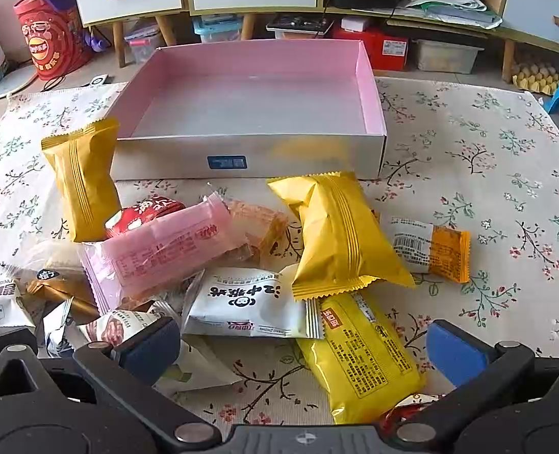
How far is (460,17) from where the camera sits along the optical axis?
0.868 metres

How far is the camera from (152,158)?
304mm

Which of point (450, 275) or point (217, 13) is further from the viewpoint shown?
point (217, 13)

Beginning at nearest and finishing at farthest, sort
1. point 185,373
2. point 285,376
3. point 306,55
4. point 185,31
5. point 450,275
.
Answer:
point 185,373, point 285,376, point 450,275, point 306,55, point 185,31

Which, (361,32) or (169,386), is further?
(361,32)

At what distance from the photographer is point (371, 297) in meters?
0.227

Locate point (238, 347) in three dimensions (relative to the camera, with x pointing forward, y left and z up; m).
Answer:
(0.221, 0.026, -0.073)

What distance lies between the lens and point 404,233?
0.260 metres

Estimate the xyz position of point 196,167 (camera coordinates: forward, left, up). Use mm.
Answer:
(309, 70, 49)

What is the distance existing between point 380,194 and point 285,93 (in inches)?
6.97

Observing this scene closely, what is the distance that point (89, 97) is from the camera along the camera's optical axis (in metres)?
0.438

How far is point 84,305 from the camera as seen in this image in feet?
0.709

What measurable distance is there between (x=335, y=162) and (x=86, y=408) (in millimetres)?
265

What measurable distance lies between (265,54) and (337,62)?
0.282 feet

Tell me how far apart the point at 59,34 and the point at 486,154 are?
1416 millimetres

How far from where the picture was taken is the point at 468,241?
259mm

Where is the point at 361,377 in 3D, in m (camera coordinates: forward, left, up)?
(0.186, -0.043, -0.080)

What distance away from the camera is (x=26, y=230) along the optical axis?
29.9 centimetres

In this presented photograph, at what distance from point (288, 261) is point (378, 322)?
0.259 ft

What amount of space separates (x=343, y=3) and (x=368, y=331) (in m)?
0.996

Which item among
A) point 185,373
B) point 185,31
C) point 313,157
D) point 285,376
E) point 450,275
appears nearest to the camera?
point 185,373

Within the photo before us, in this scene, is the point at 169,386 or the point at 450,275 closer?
the point at 169,386

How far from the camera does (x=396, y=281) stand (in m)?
0.217
